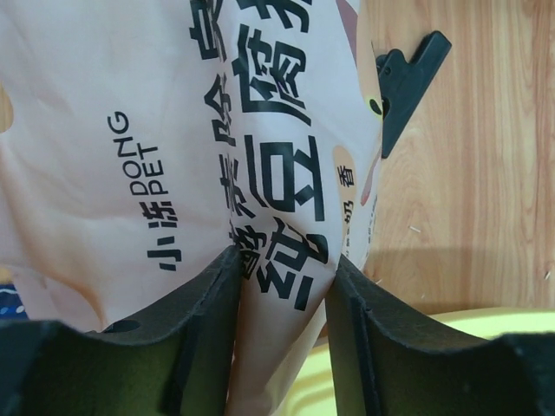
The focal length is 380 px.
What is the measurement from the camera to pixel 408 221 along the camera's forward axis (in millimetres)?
288

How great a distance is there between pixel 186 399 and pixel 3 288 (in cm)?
27.8

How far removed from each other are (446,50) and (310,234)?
235 millimetres

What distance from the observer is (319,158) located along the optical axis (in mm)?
119

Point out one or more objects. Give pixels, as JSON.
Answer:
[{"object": "tan litter bag", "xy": [128, 130]}]

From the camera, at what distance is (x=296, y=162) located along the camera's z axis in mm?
117

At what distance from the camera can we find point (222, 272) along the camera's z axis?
11.4 cm

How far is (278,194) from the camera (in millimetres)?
118

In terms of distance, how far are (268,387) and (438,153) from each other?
0.227m

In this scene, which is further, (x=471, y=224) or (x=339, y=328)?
(x=471, y=224)

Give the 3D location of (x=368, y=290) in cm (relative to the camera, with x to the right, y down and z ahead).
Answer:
(2.5, 2.2, 10.1)

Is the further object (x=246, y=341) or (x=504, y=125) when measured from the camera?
(x=504, y=125)

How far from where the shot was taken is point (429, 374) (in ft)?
0.152

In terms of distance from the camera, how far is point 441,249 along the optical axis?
0.289 meters

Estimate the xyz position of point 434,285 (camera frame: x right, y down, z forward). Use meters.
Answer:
(0.124, 0.061, 0.290)

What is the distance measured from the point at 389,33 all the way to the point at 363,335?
10.55 inches

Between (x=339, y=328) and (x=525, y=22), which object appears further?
(x=525, y=22)

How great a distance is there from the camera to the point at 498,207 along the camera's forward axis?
28.9 cm
